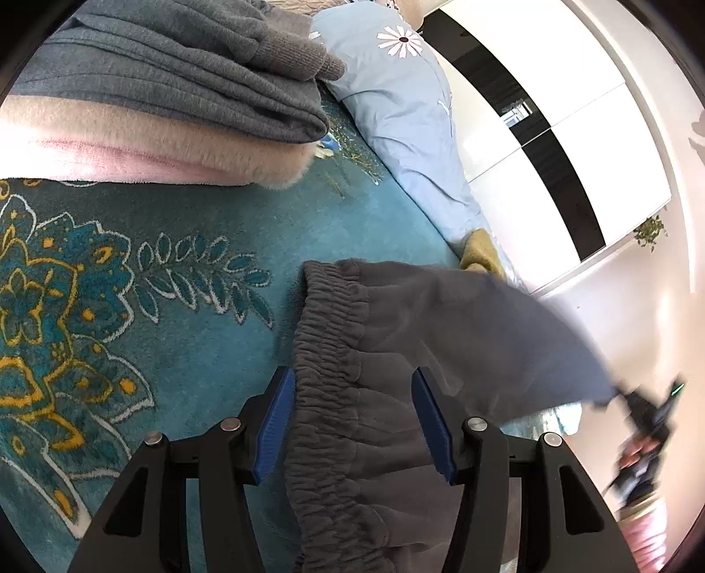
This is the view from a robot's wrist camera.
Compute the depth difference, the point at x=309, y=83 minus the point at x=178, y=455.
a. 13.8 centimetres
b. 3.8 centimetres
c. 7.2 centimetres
c.

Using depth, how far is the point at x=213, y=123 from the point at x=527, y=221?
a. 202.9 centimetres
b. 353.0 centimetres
a.

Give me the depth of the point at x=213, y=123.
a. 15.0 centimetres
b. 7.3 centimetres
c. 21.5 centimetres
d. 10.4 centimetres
d.

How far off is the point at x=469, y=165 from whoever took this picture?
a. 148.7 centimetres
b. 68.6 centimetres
a.

